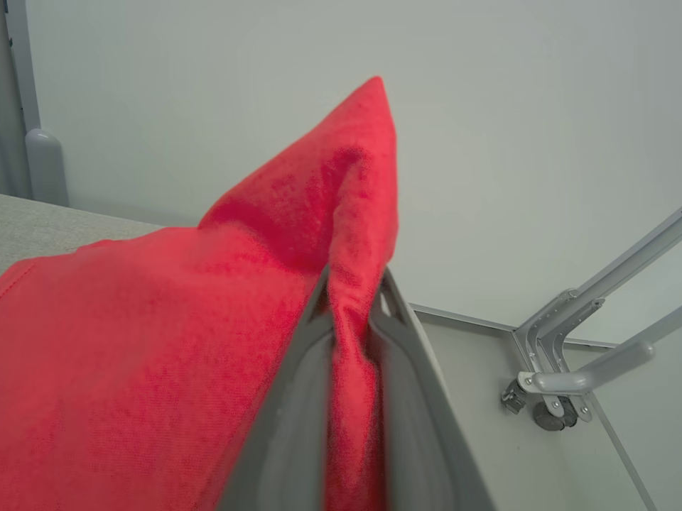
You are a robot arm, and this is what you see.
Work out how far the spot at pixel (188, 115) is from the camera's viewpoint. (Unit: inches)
17.5in
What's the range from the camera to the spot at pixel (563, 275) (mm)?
780mm
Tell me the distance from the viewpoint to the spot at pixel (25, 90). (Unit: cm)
40.2cm
